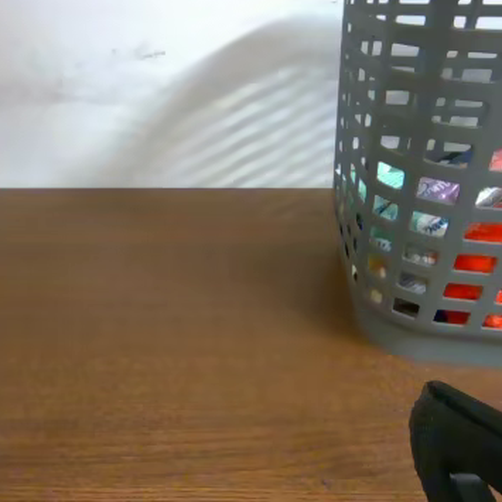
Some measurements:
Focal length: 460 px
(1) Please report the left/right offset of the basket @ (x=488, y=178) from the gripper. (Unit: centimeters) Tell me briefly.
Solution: About 16.3 centimeters right, I think.
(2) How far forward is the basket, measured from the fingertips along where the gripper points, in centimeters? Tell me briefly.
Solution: 17.0 centimeters from the fingertips.
